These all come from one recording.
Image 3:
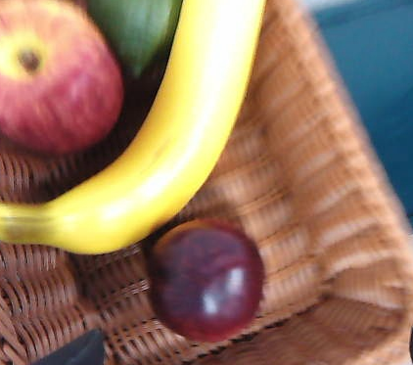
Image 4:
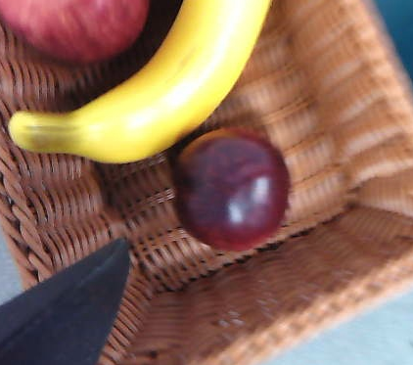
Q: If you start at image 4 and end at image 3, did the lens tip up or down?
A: Up
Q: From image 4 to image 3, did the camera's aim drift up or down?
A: Up
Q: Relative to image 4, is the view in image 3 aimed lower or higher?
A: Higher
